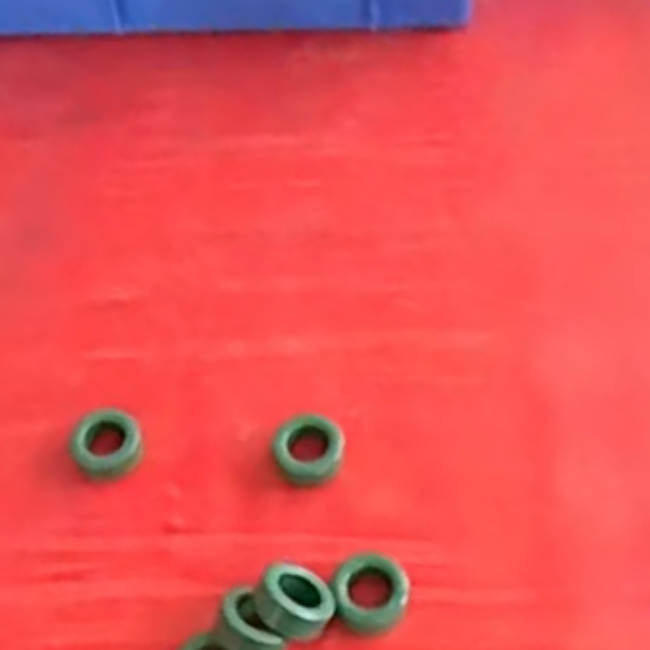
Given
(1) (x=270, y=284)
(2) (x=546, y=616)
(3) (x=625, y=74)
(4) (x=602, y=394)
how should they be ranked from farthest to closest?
(3) (x=625, y=74) > (1) (x=270, y=284) > (4) (x=602, y=394) > (2) (x=546, y=616)

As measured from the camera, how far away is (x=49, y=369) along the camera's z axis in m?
0.57

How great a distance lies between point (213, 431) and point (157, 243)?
0.409ft

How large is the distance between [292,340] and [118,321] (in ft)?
0.28

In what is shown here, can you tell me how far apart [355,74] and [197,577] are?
1.029 ft

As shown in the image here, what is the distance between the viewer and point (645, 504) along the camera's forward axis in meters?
0.51

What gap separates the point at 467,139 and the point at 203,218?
14.6 centimetres

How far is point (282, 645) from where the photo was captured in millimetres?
469

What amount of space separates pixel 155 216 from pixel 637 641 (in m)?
0.32

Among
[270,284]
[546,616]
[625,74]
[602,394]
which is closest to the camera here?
[546,616]

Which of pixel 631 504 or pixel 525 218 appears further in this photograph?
pixel 525 218

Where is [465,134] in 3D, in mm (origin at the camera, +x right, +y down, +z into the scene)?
(75, -102, 649)

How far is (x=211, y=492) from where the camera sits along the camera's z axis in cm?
52.7

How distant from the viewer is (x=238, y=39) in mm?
709

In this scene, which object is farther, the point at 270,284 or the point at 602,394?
the point at 270,284

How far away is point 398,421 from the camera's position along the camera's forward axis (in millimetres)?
546

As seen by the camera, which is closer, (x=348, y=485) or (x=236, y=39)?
(x=348, y=485)

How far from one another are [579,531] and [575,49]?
300 mm

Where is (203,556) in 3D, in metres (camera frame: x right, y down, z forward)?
(-0.051, 0.097, 0.511)

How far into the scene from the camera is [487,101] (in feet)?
2.17

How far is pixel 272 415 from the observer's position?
0.55m

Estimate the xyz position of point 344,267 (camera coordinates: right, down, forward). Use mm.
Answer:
(10, -29, 605)

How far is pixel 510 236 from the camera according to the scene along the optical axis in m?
0.60
